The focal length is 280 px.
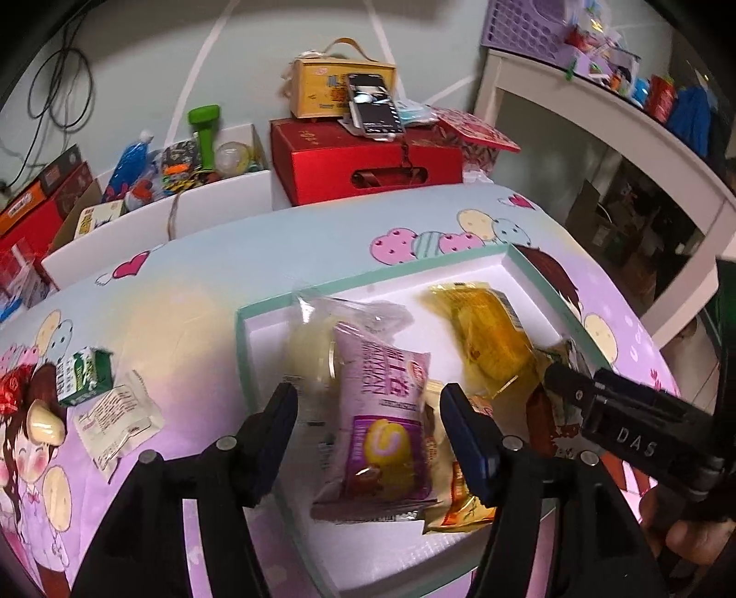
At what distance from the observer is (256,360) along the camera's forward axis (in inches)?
8.21

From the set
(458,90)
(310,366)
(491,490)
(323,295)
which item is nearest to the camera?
(491,490)

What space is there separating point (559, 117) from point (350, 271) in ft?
4.09

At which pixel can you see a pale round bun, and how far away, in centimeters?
[313, 354], 17.1 centimeters

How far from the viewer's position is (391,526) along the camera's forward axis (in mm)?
145

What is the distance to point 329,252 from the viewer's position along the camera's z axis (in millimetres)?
296

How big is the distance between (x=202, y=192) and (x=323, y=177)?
18.4cm

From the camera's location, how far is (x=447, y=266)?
0.894 ft

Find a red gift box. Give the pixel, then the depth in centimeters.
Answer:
(364,166), 41.4 centimeters

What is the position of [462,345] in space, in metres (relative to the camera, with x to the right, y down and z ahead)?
(0.082, 0.025, 0.233)

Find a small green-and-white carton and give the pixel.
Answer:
(85,375)

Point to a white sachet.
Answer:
[117, 419]

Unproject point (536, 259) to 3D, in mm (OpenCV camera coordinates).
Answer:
(216, -72, 309)

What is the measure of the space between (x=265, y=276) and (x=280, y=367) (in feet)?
0.34

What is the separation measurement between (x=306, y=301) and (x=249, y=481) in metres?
0.16

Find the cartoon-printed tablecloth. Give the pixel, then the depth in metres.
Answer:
(184, 285), 0.248 metres

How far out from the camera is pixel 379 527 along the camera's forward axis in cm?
14.4

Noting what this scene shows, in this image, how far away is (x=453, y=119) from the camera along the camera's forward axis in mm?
507

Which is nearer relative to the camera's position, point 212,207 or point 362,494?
point 362,494

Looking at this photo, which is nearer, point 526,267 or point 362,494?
point 362,494

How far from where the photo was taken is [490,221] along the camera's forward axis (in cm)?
35.1

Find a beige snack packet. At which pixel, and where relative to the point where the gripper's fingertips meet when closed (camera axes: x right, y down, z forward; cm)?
(453, 488), offset (4.8, 6.0, 0.0)

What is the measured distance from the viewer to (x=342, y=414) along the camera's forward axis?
0.13m
